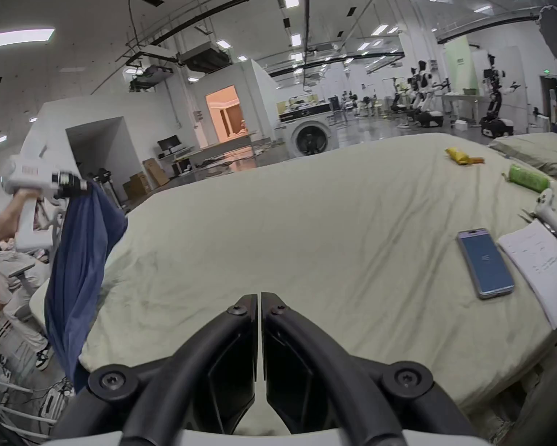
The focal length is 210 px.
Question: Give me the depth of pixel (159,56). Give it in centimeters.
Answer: Estimated at 344.6 centimeters.

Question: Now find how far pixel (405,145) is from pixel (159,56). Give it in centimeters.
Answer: Best guess: 585.2 centimeters.

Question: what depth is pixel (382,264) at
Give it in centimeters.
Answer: It's about 32.1 centimeters away.

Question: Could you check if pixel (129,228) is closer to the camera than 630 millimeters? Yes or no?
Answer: no

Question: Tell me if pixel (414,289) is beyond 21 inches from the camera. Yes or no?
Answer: no

